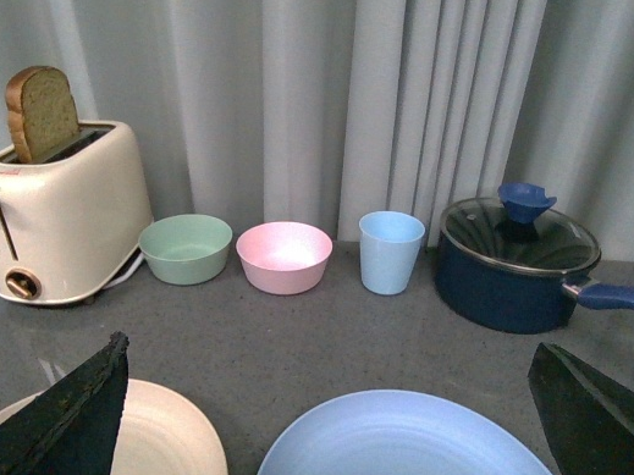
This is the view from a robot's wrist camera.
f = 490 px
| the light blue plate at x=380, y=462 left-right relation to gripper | right |
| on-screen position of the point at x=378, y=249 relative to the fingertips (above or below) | above |
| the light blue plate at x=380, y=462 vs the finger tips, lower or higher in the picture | lower |
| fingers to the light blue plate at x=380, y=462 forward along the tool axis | 0.172 metres |
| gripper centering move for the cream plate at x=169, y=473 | 0.096 metres to the left; 0.261 metres down |
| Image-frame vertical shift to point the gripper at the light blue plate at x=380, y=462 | down |
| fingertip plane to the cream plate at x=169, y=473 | 0.155 metres |
